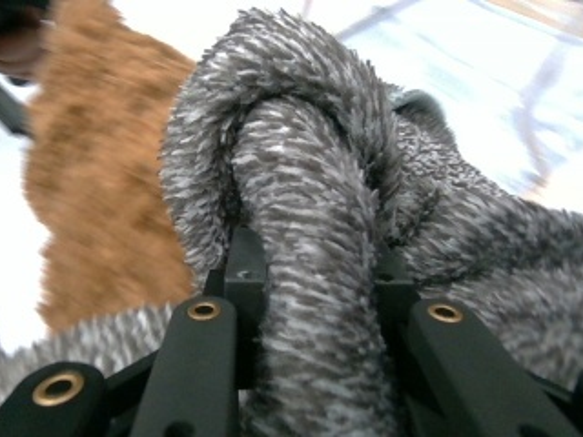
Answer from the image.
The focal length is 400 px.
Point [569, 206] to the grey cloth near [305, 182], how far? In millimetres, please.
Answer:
Just about 240 millimetres.
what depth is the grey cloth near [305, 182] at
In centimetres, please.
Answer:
It's roughly 8.2 centimetres from the lens.
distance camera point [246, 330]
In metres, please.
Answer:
Somewhere near 0.075 metres.
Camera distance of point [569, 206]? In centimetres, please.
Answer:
Depth: 25.5 centimetres.
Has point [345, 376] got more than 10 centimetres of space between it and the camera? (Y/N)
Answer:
N
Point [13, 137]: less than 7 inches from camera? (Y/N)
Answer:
N
